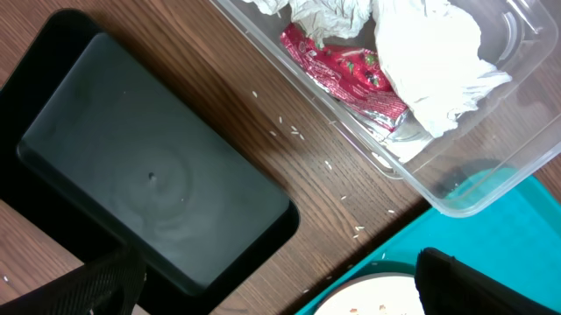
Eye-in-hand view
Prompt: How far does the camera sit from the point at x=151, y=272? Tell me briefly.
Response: The camera sees the point at x=151, y=272 at a depth of 31.4 centimetres.

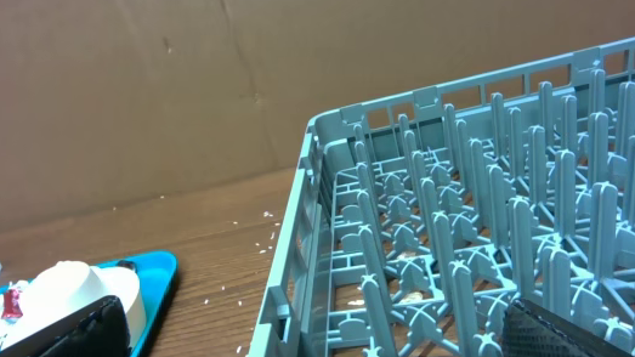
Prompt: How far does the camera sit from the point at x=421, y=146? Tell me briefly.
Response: The camera sees the point at x=421, y=146 at a depth of 51.6 centimetres.

